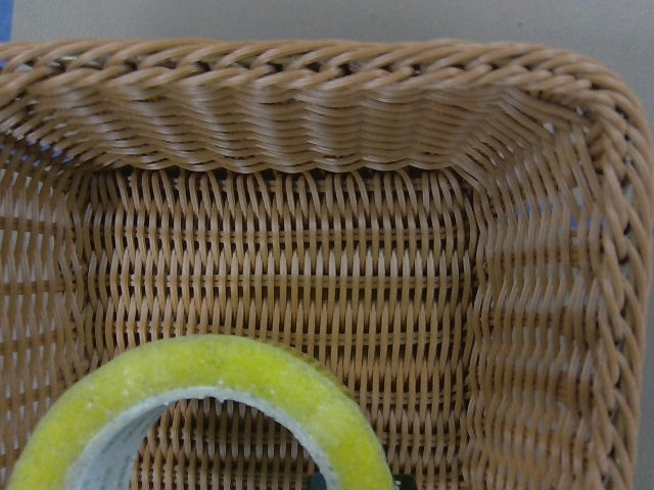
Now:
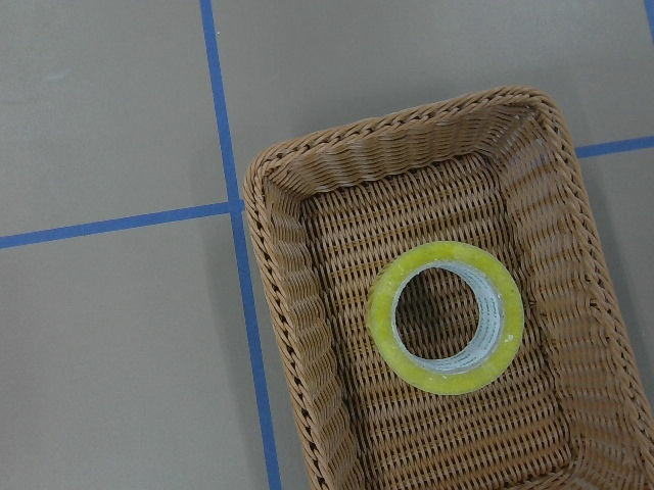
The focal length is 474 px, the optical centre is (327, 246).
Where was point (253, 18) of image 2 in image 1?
out of view
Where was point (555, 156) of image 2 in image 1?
[602, 243]
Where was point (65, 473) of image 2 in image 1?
out of view
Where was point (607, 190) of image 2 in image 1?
out of view
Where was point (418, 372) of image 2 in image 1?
out of view
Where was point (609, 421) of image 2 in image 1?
out of view
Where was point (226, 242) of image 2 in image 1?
out of view
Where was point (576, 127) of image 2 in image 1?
out of view
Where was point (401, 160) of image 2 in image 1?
[294, 149]
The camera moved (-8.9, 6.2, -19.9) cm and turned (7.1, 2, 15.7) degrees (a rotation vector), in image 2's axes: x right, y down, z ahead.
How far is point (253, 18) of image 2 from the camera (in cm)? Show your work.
Same point in image 1: out of view, so can't triangulate
Depth by eye ≈ 43.1 cm
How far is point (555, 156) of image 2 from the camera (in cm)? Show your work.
Same point in image 1: (602, 243)
Lens distortion: small
With the camera's turn undone = (602, 243) rotated by (-7.1, -2, -15.7) degrees = (577, 230)
Disparity in y = 230 − 156 = 74 px
Pixels from centre = 230 − 246 = -16 px
Depth = (focal length × move down − pixels from centre × move ahead) ÷ disparity = (474 × 6.2 − (-16) × (-19.9)) ÷ 74 = (2938.8 − 318.4) ÷ 74 = 2620.4 ÷ 74 = 35.4 cm
